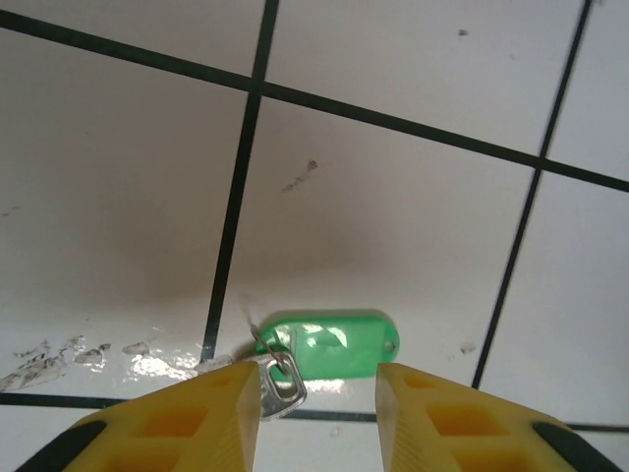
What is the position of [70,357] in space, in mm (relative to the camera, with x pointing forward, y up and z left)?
(111, -34, 70)

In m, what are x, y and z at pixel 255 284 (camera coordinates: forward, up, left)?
(0.119, -0.014, 0.018)

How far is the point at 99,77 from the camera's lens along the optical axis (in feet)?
0.325

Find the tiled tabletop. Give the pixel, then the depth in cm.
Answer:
[393,197], 12.4 cm

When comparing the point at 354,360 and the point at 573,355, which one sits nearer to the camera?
the point at 354,360

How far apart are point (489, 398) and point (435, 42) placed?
0.328 feet

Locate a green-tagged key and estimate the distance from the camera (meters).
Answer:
[335,343], 0.127 meters

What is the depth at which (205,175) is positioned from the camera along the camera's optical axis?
110 mm

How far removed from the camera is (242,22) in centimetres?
10.4

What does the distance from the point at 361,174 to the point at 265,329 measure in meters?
0.057

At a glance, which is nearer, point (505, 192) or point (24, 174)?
point (24, 174)

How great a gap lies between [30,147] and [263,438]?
111 mm

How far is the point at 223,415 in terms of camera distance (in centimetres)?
6.6

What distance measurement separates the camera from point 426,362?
139mm

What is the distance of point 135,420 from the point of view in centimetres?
6.5

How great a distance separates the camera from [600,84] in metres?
0.133

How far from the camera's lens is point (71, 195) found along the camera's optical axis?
0.103 metres

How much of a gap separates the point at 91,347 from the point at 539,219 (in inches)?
5.99
